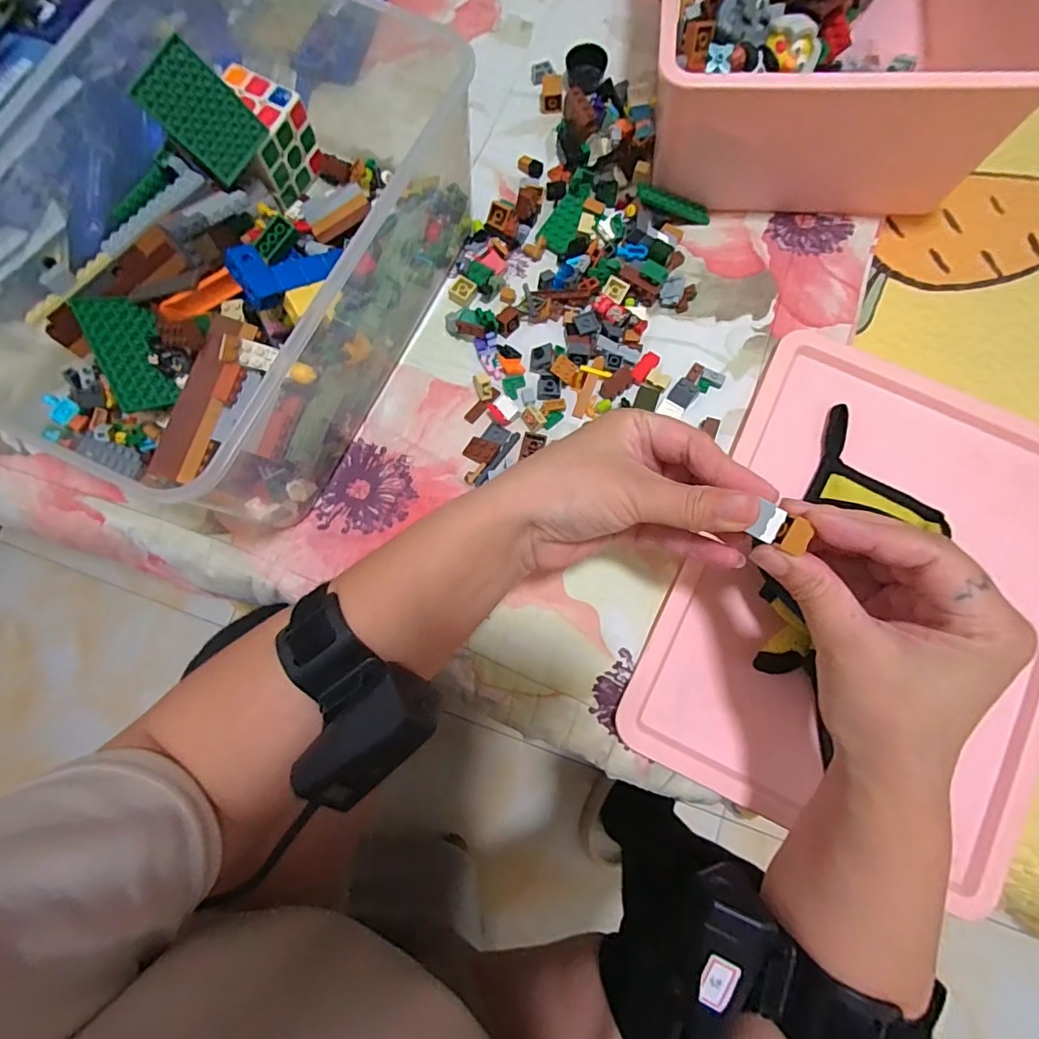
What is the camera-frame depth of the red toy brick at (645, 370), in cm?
36.6
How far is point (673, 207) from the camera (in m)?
0.39
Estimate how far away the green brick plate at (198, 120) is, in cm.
33.2
